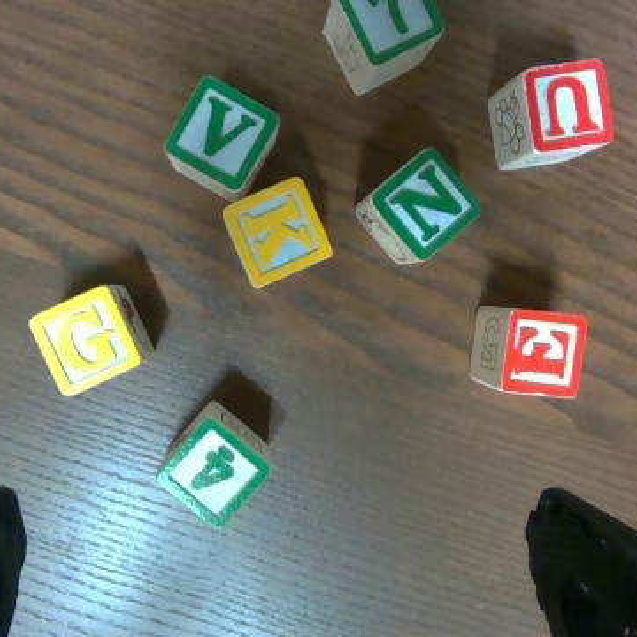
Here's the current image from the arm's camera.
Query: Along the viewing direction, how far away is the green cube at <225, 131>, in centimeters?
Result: 19.6
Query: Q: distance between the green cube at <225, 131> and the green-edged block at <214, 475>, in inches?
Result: 4.7
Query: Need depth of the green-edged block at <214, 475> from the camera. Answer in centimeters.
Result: 20.1
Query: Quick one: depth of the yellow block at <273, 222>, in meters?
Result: 0.198
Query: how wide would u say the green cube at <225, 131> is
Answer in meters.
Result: 0.031
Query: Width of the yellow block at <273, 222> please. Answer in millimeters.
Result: 30
